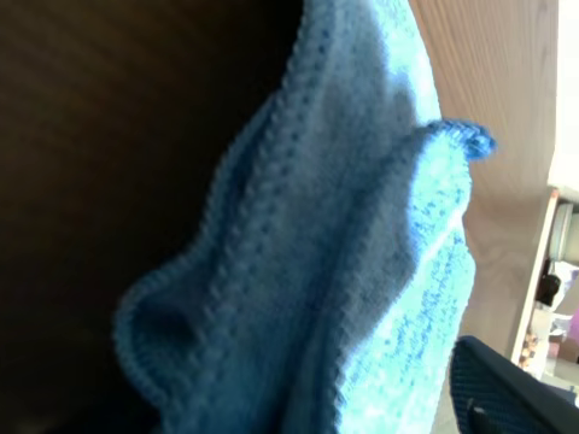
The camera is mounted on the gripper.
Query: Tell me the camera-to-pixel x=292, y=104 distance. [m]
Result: 0.071 meters
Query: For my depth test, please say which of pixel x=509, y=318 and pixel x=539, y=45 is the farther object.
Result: Pixel x=509, y=318
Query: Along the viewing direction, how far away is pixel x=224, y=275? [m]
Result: 0.066 meters
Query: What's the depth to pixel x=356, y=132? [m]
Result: 0.082 meters
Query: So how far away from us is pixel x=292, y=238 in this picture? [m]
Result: 0.072 meters
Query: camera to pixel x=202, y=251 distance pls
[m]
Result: 0.069 meters
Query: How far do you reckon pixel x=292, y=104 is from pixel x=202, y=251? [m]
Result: 0.031 meters
